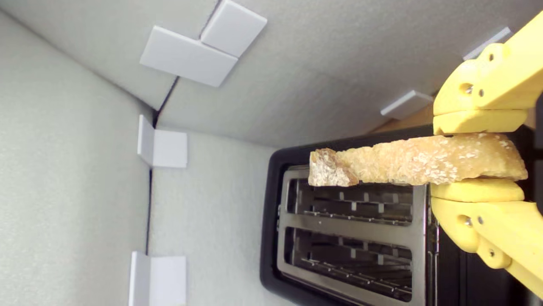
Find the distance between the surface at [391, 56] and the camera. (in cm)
~50.9 centimeters.
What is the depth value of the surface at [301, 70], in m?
~0.516 meters.
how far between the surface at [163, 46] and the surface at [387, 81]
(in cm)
~38.5 centimeters.
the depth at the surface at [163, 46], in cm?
~43.2 centimeters.
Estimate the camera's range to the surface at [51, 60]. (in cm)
~38.6 centimeters.
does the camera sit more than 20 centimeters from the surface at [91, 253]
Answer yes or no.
Yes.
